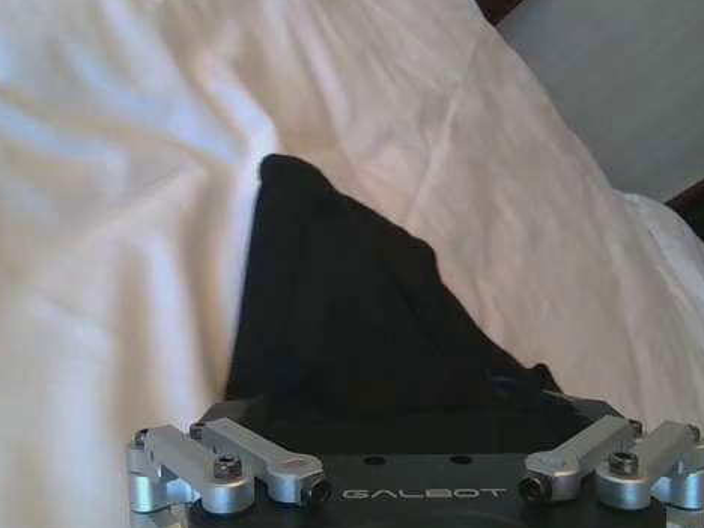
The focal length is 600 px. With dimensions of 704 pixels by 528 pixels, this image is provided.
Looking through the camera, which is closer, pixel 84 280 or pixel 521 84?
pixel 84 280

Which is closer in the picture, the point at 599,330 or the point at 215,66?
the point at 215,66

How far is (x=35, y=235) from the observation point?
0.763 ft

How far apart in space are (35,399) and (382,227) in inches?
8.55

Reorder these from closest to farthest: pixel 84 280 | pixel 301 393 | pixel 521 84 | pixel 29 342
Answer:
1. pixel 29 342
2. pixel 84 280
3. pixel 301 393
4. pixel 521 84

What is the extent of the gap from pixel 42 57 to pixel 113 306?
0.128 meters

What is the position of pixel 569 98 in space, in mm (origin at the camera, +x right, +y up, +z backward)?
(1258, 956, -3383)

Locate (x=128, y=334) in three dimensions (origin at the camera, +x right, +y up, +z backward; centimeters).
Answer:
(-8.6, -2.7, -23.3)

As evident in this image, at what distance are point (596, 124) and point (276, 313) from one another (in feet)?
11.748

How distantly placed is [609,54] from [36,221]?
11.657 feet

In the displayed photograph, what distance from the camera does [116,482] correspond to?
195mm

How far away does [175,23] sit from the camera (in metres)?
0.370

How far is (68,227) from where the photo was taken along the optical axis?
24.6 centimetres

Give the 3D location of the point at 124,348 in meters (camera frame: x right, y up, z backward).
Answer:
(-0.086, -0.032, -0.228)

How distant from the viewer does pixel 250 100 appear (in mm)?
378

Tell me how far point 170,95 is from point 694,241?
1.609 metres

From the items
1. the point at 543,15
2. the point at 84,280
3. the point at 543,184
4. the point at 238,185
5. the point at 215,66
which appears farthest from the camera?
the point at 543,15

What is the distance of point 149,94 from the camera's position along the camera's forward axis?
318mm

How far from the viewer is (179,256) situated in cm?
27.3

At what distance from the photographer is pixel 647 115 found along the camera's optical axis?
3.339 m

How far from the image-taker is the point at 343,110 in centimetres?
49.2

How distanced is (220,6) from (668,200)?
3.725 metres
